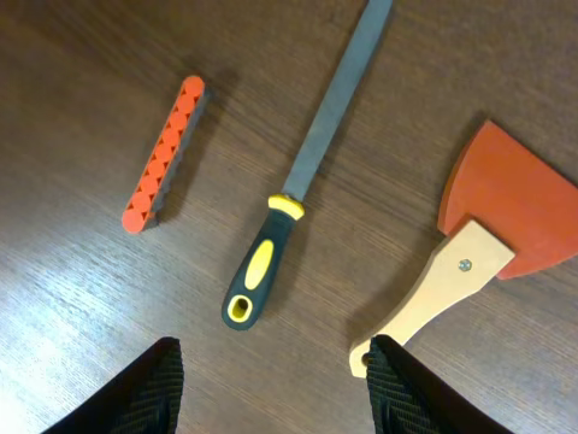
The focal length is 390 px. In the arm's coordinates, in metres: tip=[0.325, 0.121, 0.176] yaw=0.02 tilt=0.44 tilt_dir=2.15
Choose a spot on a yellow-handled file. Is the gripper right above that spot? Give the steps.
Yellow-handled file: at (307, 181)
Spot straight below the gripper: (340, 244)
Offset right in the picture: about -0.022 m
Offset up in the picture: about 0.043 m
Picture right, in the arm's axes = (cos(yaw), sin(yaw)) = (cos(0.02), sin(0.02)) = (1.000, 0.020)
Picture up, in the arm's axes = (-sin(yaw), cos(yaw)) = (-0.020, 1.000)
Move = offset right * picture right + offset up * picture up = -0.022 * (1.000, 0.020) + 0.043 * (-0.020, 1.000) = (-0.023, 0.043) m
New position = tip + move = (0.325, 0.121) + (-0.023, 0.043) = (0.302, 0.164) m
Distance to move = sqrt((-0.023)^2 + 0.043^2) = 0.049 m
Lined up (within 0.02 m)? 0.049 >= 0.02, so no
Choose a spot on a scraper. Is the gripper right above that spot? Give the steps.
Scraper: at (494, 242)
Spot straight below the gripper: (340, 244)
Offset right in the picture: about 0.095 m
Offset up in the picture: about 0.007 m
Picture right, in the arm's axes = (cos(yaw), sin(yaw)) = (cos(0.02), sin(0.02)) = (1.000, 0.020)
Picture up, in the arm's axes = (-sin(yaw), cos(yaw)) = (-0.020, 1.000)
Move = offset right * picture right + offset up * picture up = 0.095 * (1.000, 0.020) + 0.007 * (-0.020, 1.000) = (0.095, 0.009) m
New position = tip + move = (0.325, 0.121) + (0.095, 0.009) = (0.420, 0.130) m
Distance to move = sqrt(0.095^2 + 0.009^2) = 0.095 m
Lined up (within 0.02 m)? 0.095 >= 0.02, so no
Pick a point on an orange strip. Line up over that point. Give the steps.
Orange strip: at (165, 154)
Spot straight below the gripper: (340, 244)
Offset right in the picture: about -0.123 m
Offset up in the picture: about 0.061 m
Picture right, in the arm's axes = (cos(yaw), sin(yaw)) = (cos(0.02), sin(0.02)) = (1.000, 0.020)
Picture up, in the arm's axes = (-sin(yaw), cos(yaw)) = (-0.020, 1.000)
Move = offset right * picture right + offset up * picture up = -0.123 * (1.000, 0.020) + 0.061 * (-0.020, 1.000) = (-0.124, 0.059) m
New position = tip + move = (0.325, 0.121) + (-0.124, 0.059) = (0.201, 0.180) m
Distance to move = sqrt((-0.124)^2 + 0.059^2) = 0.137 m
Lined up before the move (within 0.02 m)? 0.137 >= 0.02, so no
